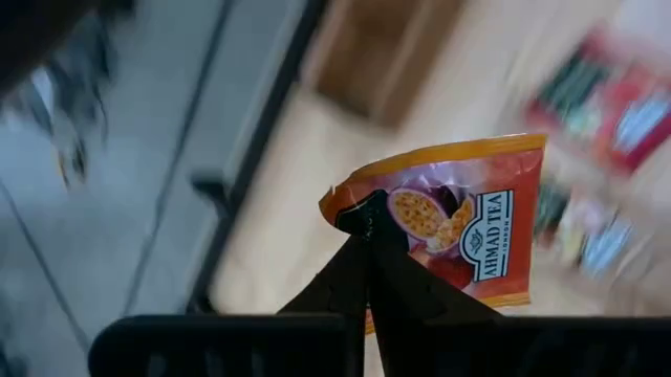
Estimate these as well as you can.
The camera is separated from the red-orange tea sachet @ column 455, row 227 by 10.4 centimetres.
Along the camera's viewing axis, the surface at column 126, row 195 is 227.3 centimetres out.
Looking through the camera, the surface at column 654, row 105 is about 20.2 centimetres away.
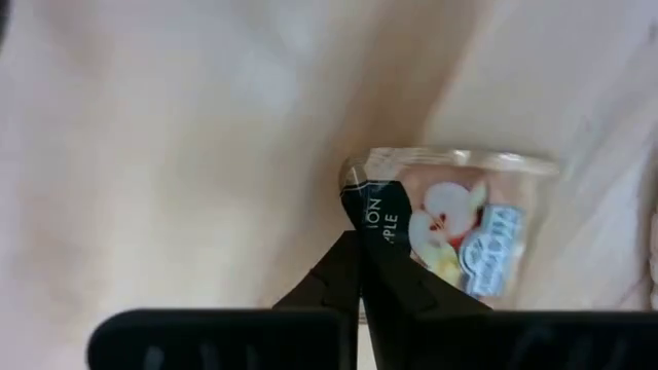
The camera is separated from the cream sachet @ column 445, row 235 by 10.4 centimetres.
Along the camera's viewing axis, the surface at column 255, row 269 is 11.6 centimetres out.
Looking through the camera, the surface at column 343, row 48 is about 8.8 centimetres away.
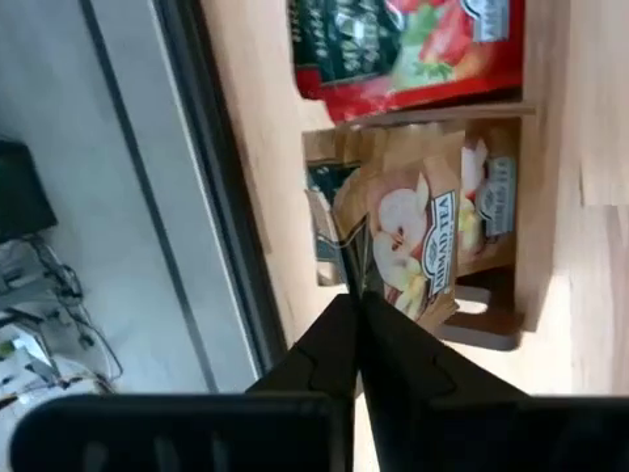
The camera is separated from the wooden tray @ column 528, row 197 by 13.2 centimetres.
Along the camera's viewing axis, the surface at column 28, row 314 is 240.4 centimetres out.
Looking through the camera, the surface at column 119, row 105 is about 155.7 centimetres away.
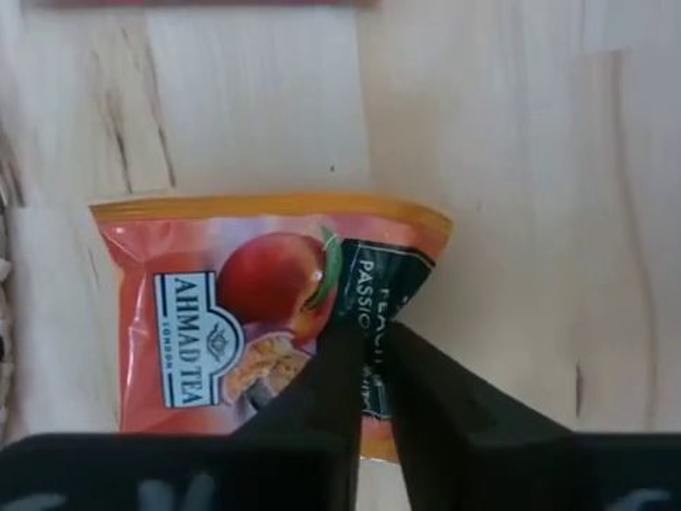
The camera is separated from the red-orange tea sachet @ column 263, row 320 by 10.6 centimetres.
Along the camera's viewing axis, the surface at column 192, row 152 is 10.1 centimetres out.
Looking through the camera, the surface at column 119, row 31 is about 9.6 centimetres away.
